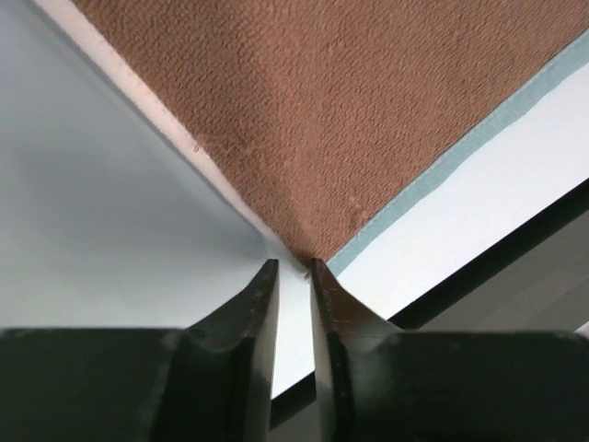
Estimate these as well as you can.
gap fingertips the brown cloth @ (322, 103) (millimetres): 65
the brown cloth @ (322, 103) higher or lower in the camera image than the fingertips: higher
